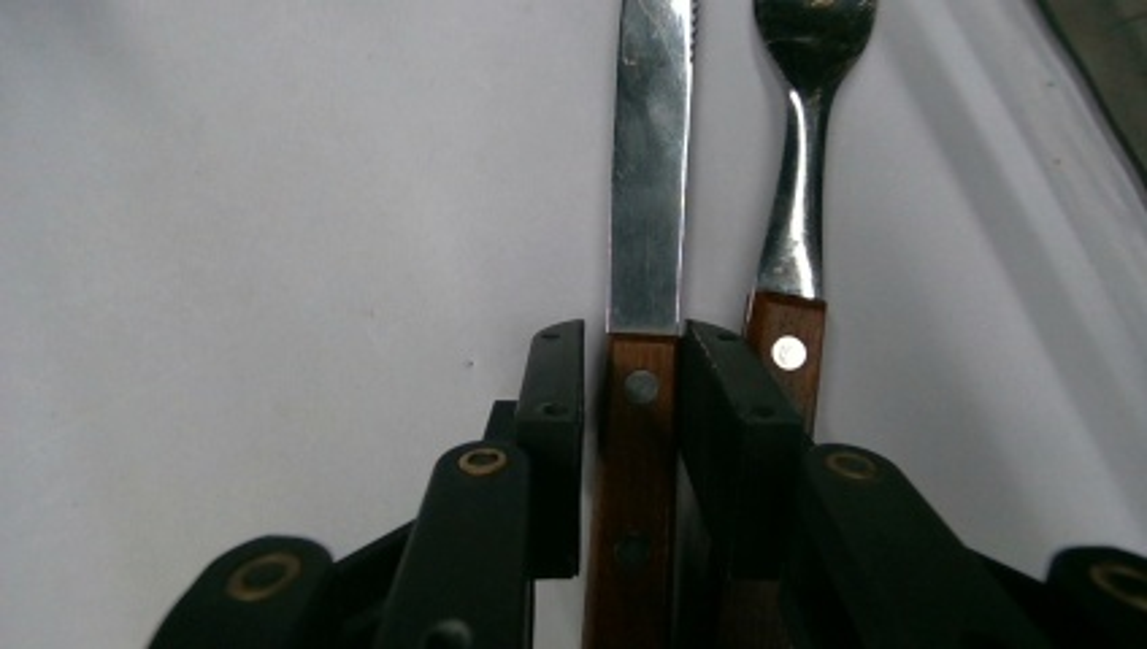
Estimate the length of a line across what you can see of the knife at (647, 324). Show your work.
Real size: about 1.1 cm
Endpoints: (607, 322), (680, 327)
Apparent size = sqrt((680 - 607)^2 + (327 - 322)^2) = 73 px
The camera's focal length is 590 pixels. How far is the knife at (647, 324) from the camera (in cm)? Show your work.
Depth = focal length * real size / apparent size = 590 * 1.1 / 73 = 8.9 cm
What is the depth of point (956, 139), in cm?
11.1
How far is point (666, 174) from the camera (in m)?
0.09
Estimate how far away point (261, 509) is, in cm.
10.6
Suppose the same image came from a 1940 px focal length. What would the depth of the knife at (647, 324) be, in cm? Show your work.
Depth = focal length * real size / apparent size = 1940 * 1.1 / 73 = 29.2 cm
